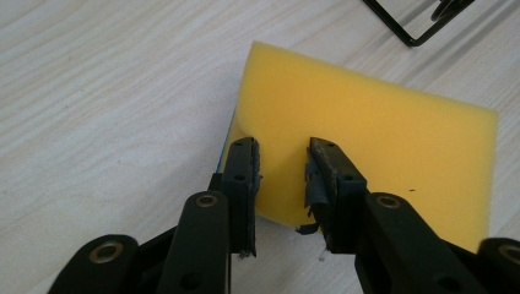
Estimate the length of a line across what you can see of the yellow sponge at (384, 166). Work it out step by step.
Real span ≈ 10.9 cm
Opposite edges: (232, 121), (488, 197)
Apparent span = √((488 − 232)² + (197 − 121)²) = 267 px
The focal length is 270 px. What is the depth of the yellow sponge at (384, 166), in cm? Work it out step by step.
Distance = focal length × real span ÷ apparent span = 270 × 10.9 ÷ 267 = 11.0 cm
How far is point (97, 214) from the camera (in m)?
0.12
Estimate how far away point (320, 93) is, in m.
0.12
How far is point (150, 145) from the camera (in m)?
0.13
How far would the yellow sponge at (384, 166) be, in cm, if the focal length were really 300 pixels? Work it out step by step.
Distance = focal length × real span ÷ apparent span = 300 × 10.9 ÷ 267 = 12.2 cm
